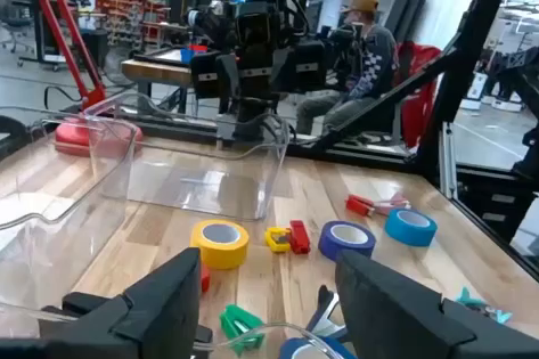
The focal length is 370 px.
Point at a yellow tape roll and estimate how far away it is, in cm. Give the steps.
Location: (220, 238)
Edge pixels: (192, 239), (246, 250)
Span in the image = √((246 - 192)² + (250 - 239)²) = 55 px
Real span ≈ 5.5 cm
Distance from the camera = focal length × real span / span in the image = 370 × 5.5 / 55 = 37.0 cm
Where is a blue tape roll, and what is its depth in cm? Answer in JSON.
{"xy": [410, 227], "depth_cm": 44.9}
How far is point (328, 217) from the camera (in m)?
0.490
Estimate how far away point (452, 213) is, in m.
0.561
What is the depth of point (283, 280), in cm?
35.9
